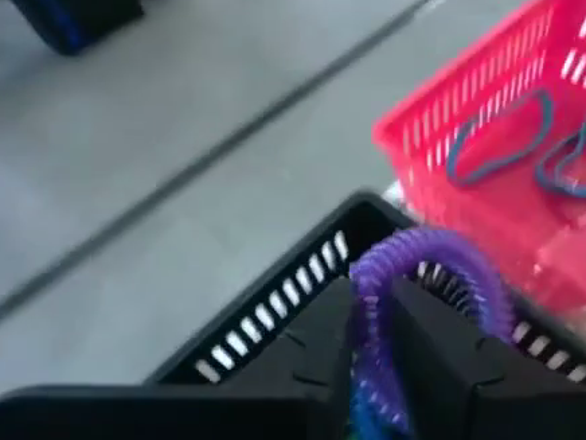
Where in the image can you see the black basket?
(288,307)

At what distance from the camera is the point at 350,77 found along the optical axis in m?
1.80

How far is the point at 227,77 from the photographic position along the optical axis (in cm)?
198.1

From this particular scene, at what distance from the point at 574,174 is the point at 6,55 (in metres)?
3.02

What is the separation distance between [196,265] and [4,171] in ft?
3.65

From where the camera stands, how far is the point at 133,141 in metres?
1.88

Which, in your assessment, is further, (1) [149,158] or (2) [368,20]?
(2) [368,20]

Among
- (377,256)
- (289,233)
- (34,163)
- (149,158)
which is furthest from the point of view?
(34,163)

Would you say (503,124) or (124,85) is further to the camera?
(124,85)

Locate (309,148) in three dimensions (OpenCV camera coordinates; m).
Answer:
(0.066, -0.266, 1.627)

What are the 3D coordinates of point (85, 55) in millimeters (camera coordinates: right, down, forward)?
(-1075, -855, 2350)

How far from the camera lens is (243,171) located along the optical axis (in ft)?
5.37

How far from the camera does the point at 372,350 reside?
0.343 feet

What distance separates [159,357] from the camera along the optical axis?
4.246ft

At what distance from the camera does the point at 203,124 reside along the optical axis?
184.2 cm

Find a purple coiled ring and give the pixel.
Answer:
(415, 263)

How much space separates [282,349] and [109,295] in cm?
153.2

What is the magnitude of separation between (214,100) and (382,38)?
2.589 feet

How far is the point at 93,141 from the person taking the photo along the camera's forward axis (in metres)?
1.94
